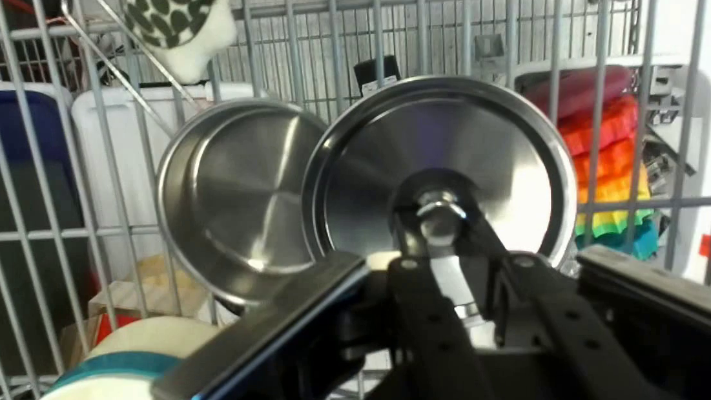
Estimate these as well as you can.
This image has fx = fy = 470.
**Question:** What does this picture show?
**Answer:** A dark gripper reaches toward a round metal lid with a black knob, next to an open silver pot, among wire bars and assorted household items.

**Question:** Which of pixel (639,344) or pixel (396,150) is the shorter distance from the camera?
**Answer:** Pixel (639,344).

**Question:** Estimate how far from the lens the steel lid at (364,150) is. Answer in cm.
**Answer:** 18.0 cm.

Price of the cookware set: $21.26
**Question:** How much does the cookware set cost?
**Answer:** $21.26

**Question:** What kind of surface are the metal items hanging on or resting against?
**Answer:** A metal wire grid

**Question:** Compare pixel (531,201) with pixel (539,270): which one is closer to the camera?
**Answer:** Pixel (539,270).

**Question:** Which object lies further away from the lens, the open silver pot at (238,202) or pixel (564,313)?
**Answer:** The open silver pot at (238,202).

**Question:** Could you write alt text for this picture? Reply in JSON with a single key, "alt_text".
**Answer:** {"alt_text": "A robot gripper in front of a shiny metal pot and a round lid, with a wire grid and colorful items around them"}

